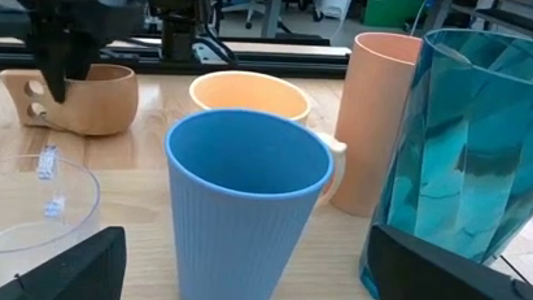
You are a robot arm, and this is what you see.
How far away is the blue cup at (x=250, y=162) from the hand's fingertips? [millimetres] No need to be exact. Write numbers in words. One hundred forty-two millimetres
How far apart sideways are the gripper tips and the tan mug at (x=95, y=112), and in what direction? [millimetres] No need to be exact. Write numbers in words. One hundred thirty-four millimetres left
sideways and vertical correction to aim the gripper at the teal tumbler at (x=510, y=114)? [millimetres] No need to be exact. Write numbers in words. One hundred sixteen millimetres right, then sixteen millimetres up
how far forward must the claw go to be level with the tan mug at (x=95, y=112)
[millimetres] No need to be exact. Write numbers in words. Three hundred sixty-one millimetres
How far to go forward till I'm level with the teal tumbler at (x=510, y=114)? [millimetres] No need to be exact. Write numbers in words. Seventy-five millimetres
